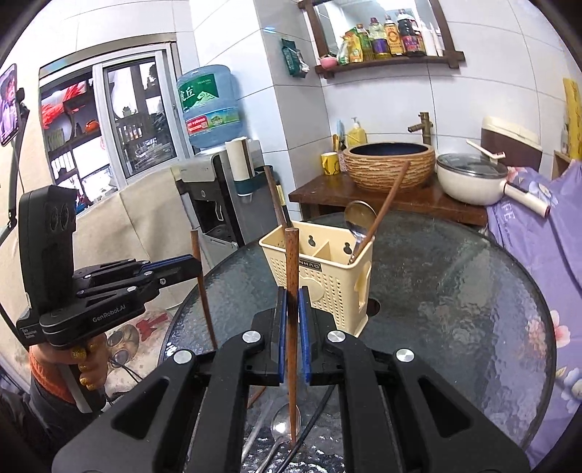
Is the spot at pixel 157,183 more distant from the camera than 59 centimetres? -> Yes
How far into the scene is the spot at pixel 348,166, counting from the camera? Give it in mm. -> 824 millimetres
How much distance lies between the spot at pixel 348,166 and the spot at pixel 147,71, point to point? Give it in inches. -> 46.1 inches
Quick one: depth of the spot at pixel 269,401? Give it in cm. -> 24.1 centimetres
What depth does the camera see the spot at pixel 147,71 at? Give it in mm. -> 776 millimetres
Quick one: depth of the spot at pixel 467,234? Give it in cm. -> 45.0 centimetres
